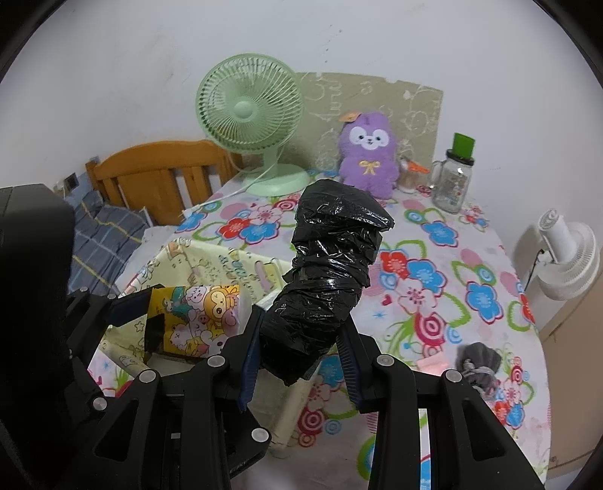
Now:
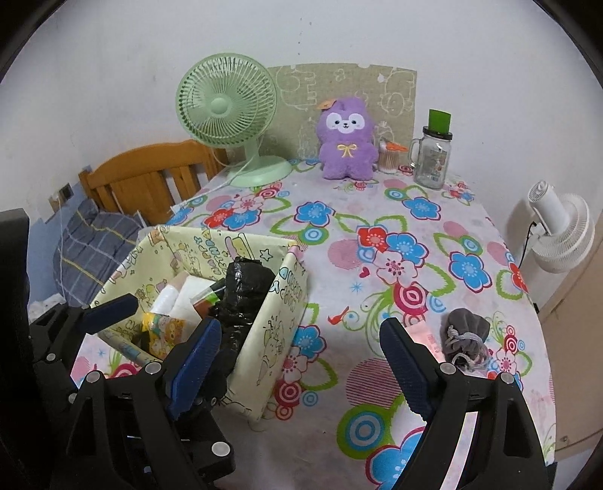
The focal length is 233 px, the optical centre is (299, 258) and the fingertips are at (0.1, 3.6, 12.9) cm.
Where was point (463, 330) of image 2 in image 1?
[479, 364]
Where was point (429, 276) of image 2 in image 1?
[447, 306]
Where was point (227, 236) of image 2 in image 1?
[258, 260]
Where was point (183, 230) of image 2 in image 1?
[207, 247]
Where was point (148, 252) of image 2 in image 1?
[165, 266]
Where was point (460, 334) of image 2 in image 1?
[476, 368]
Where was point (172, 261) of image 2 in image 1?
[190, 275]
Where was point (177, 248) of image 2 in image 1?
[197, 264]
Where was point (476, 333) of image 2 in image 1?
[490, 366]
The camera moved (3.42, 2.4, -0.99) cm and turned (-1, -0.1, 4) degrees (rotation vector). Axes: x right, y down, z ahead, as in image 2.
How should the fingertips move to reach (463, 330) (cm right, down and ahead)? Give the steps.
In image 1: (479, 364)
Lens distortion: too large to triangulate
Depth ≈ 18.9 cm
Right of the camera ≈ 17.1 cm
Down from the camera ≈ 7.5 cm
From the fingertips = (right, down, depth) - fingertips = (17.1, 7.5, 18.9) - (0.1, 3.6, 12.9) = (17.0, 3.9, 6.0) cm
Between the fingers? no
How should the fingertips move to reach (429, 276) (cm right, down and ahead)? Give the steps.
In image 1: (447, 306)
Lens distortion: too large to triangulate
Depth ≈ 28.8 cm
Right of the camera ≈ 18.1 cm
Down from the camera ≈ 2.5 cm
From the fingertips = (right, down, depth) - fingertips = (18.1, 2.5, 28.8) - (0.1, 3.6, 12.9) = (18.0, -1.1, 15.9) cm
Between the fingers? no
